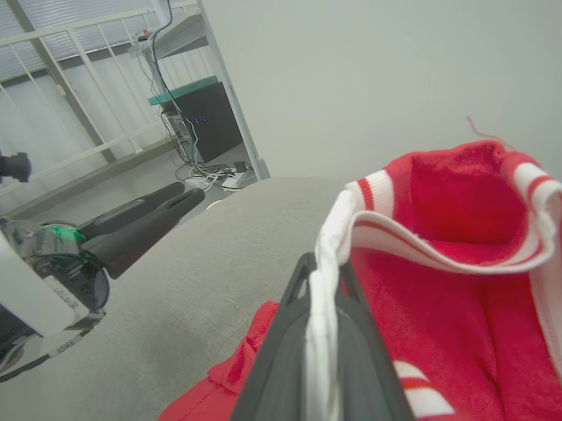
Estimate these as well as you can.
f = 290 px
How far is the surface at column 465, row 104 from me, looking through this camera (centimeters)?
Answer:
57.6 centimeters
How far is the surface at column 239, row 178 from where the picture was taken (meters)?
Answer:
1.667 meters
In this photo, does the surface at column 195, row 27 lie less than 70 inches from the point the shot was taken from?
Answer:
Yep
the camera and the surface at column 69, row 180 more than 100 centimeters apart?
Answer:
Yep
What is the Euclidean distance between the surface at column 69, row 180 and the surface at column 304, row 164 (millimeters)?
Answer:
2270 millimeters
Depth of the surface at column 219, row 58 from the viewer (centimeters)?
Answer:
102.3 centimeters
